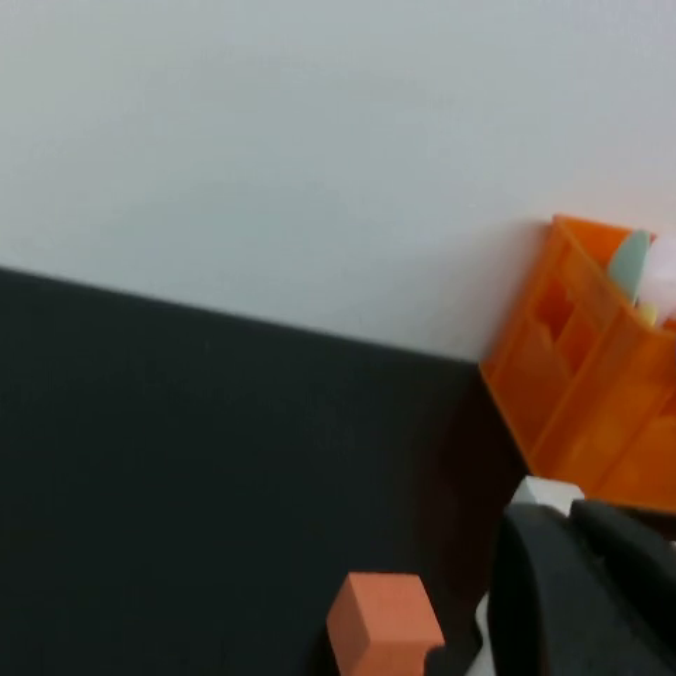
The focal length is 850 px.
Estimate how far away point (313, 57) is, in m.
0.538
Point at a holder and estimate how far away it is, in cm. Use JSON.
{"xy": [602, 409], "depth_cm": 50.6}
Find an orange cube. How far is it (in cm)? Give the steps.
Pixel: (383, 626)
Endpoints: (327, 623), (438, 623)
Size in the image = 438 - 327 = 111 px
True size ≈ 5.4 cm
Depth = focal length · true size / size in the image = 850 · 5.4 / 111 = 41.4 cm
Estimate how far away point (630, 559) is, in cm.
9.4
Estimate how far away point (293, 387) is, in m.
0.584
